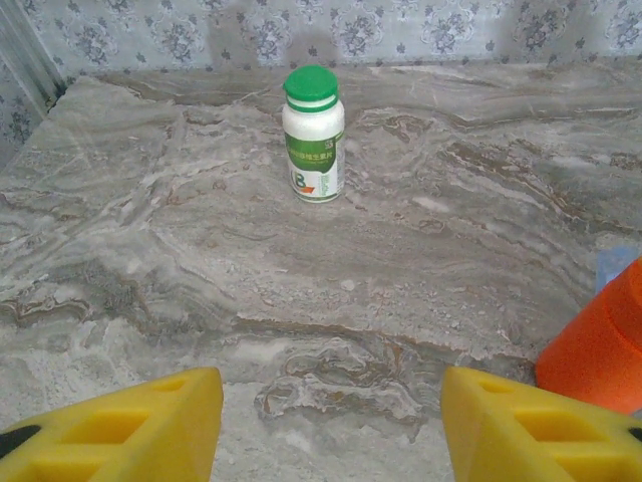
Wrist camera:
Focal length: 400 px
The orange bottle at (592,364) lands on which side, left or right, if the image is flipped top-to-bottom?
right
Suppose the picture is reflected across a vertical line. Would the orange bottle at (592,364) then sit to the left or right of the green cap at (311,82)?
left
